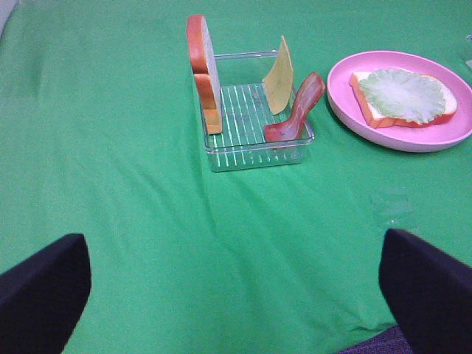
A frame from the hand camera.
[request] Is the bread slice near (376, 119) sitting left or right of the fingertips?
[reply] right
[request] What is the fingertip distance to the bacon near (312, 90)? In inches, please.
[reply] 14.2
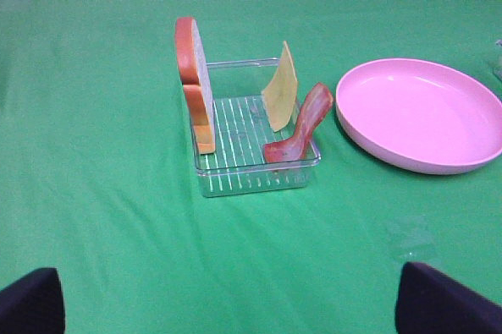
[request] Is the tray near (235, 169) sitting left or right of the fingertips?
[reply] right
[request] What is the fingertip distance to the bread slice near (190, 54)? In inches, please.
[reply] 13.1
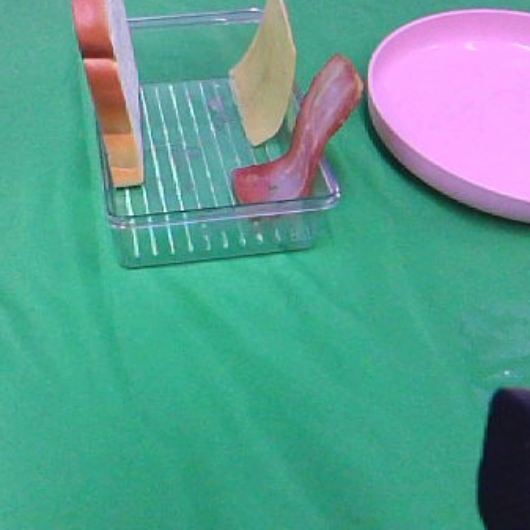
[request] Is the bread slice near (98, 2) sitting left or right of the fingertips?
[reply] left
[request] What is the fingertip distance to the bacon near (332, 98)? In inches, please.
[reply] 14.2
